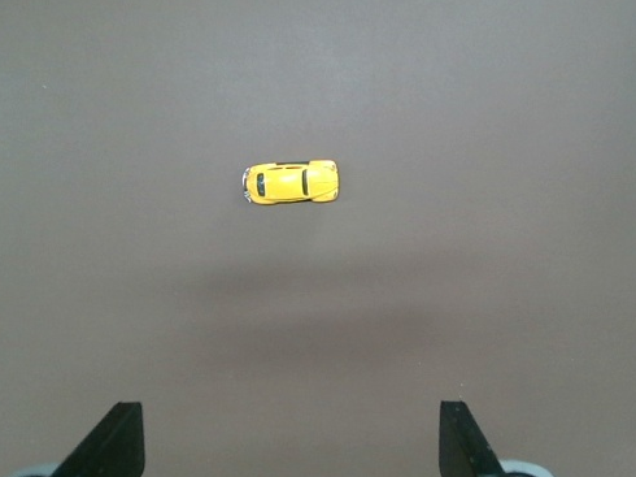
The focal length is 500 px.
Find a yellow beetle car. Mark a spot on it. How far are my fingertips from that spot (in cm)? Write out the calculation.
Where the fingertips would meet: at (293, 409), depth ≈ 16.4 cm
Yellow beetle car: at (287, 181), depth ≈ 56.8 cm
Ahead = object depth − fingertip depth = 56.8 − 16.4 = 40.4 cm
Right of the fingertips ≈ -3.1 cm
Down from the fingertips ≈ -10.4 cm
Distance = √(ahead² + right² + down²) = √(40.4² + (-3.1)² + (-10.4)²) = 41.8 cm
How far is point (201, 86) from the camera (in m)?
0.581
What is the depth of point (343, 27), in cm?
57.3
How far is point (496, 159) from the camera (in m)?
0.593
